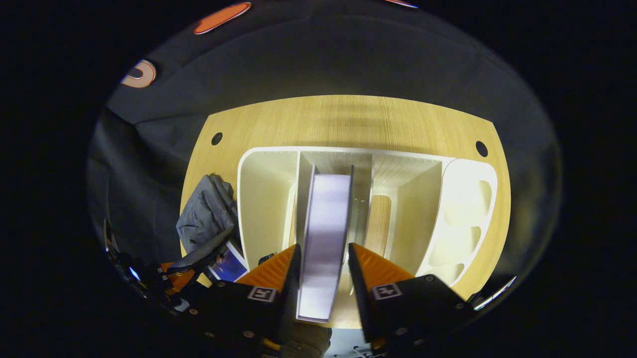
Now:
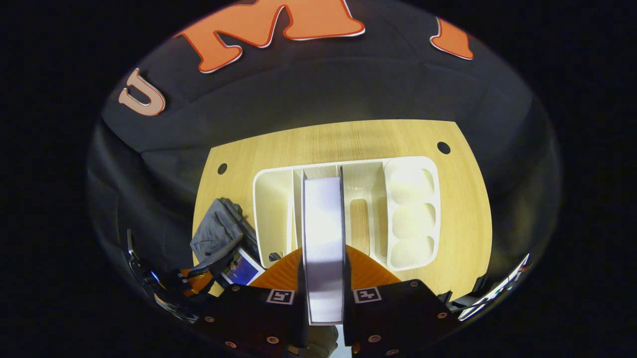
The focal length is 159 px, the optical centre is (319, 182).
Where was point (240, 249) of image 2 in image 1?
[228, 242]
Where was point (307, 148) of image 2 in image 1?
[323, 121]
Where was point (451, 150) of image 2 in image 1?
[488, 153]
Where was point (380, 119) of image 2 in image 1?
[416, 99]
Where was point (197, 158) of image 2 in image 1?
[193, 126]
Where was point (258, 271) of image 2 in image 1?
[246, 269]
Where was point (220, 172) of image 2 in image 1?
[214, 142]
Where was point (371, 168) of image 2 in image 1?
[419, 165]
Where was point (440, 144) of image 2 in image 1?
[478, 143]
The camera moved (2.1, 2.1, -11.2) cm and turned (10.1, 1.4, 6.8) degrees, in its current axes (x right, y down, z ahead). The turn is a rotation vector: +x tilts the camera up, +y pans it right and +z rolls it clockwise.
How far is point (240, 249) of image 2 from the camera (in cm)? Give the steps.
In image 1: (228, 242)
Lens distortion: too large to triangulate
Estimated depth: about 40.3 cm
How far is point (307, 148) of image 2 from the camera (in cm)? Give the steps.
In image 1: (323, 121)
Lens distortion: too large to triangulate
Estimated depth: about 53.4 cm
